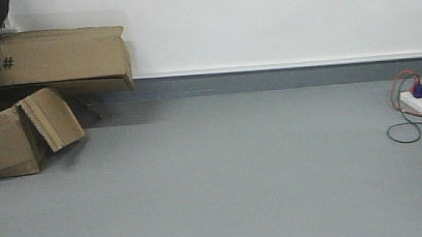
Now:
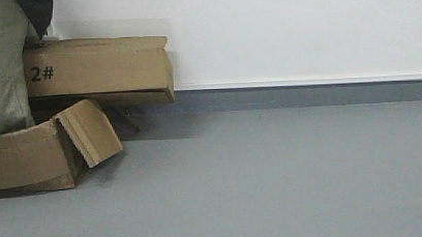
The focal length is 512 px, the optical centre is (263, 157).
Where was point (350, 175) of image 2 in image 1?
[302, 150]
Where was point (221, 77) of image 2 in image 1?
[178, 64]
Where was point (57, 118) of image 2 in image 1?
[19, 105]
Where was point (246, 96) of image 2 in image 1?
[203, 82]
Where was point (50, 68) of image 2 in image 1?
[9, 59]
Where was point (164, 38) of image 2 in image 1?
[121, 28]
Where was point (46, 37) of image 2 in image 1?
[4, 30]
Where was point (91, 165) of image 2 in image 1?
[55, 149]
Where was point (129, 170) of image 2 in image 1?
[92, 154]
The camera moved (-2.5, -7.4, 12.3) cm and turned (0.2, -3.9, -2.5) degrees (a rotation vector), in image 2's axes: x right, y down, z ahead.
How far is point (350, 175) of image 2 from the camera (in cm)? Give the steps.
Same point in image 1: (302, 150)
Lens distortion: small
With the camera's turn undone = (302, 150) rotated by (-0.2, 3.9, 2.5) degrees = (338, 154)
Parallax in y = 154 − 175 = -21 px
Pixels from centre = 154 − 157 = -3 px
Depth = (focal length × move down − pixels from centre × move ahead) ÷ parallax = (512 × (-7.4) − (-3) × 12.3) ÷ (-21) = (-3788.8 − (-36.9)) ÷ (-21) = -3751.9 ÷ (-21) = 178.7 cm
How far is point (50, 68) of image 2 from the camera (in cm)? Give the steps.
Same point in image 1: (9, 59)
Lens distortion: small
With the camera's turn undone = (9, 59) rotated by (-0.2, 3.9, 2.5) degrees = (55, 54)
Parallax in y = 54 − 68 = -14 px
Pixels from centre = 54 − 157 = -103 px
Depth = (focal length × move down − pixels from centre × move ahead) ÷ parallax = (512 × (-7.4) − (-103) × 12.3) ÷ (-14) = (-3788.8 − (-1266.9)) ÷ (-14) = -2521.9 ÷ (-14) = 180.1 cm
